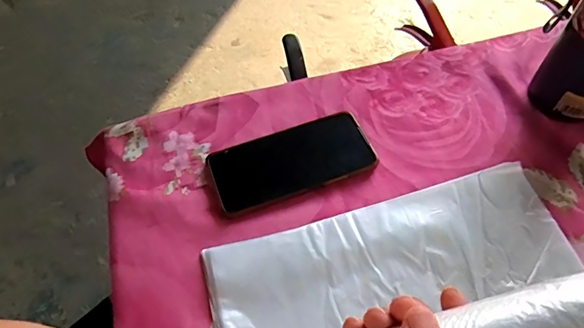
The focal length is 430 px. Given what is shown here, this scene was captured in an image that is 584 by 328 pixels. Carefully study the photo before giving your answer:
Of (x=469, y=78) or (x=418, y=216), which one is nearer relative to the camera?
(x=418, y=216)

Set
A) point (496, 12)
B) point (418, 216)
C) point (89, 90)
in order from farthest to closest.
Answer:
point (496, 12)
point (89, 90)
point (418, 216)

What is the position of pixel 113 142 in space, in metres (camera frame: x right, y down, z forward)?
(-0.194, -0.023, 0.469)

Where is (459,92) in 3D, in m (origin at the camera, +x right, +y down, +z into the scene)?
(0.188, -0.081, 0.486)

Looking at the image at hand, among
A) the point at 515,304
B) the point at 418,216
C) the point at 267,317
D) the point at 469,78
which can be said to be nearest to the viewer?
the point at 515,304

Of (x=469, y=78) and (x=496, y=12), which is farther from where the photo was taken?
(x=496, y=12)

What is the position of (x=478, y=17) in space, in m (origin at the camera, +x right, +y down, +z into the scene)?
(0.607, -0.478, 1.405)

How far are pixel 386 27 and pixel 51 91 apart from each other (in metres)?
1.04

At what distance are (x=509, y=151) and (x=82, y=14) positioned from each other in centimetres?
134.1

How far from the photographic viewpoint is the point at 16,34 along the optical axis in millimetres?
1317

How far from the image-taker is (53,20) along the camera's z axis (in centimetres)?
132.4

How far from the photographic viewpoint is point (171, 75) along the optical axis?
1.31 m

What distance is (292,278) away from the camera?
0.37m

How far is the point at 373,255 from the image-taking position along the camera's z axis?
14.75 inches

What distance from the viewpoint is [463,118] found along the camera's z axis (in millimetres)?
465

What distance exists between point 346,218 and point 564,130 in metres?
0.26

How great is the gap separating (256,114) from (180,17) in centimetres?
105.5

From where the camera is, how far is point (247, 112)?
18.96 inches

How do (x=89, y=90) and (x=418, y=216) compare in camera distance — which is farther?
(x=89, y=90)

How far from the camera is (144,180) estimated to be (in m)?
0.44

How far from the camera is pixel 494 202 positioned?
40.0cm

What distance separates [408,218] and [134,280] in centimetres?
25.3

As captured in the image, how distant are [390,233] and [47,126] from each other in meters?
1.19
